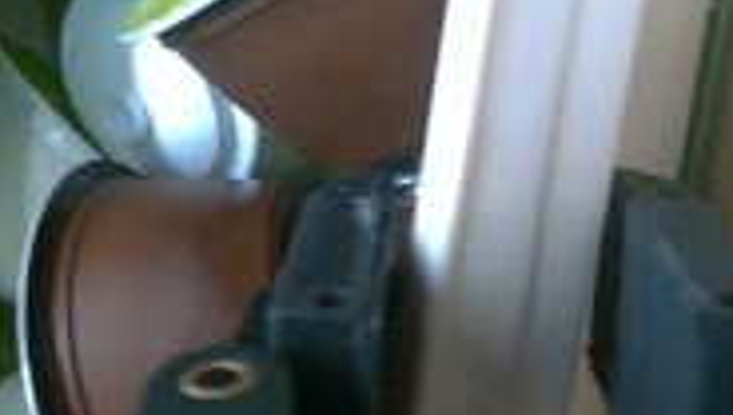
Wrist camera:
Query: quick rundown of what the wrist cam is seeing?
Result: Close-up, slightly blurry view with dark gripper parts along the bottom and right. A pale ridged piece runs top to bottom through the frame, with brown items to its left. There are shiny white rounded surfaces and bits of green behind them.
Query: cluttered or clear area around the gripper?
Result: cluttered, objects packed close together
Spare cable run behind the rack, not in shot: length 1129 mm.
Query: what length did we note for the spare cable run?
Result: The spare cable run is noted as 1129 mm long.
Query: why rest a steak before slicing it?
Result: Resting helps it hold on to more of its juices when you cut it.
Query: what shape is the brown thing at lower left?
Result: rounded, like a cup or pot
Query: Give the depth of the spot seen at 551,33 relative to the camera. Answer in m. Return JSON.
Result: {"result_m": 0.074}
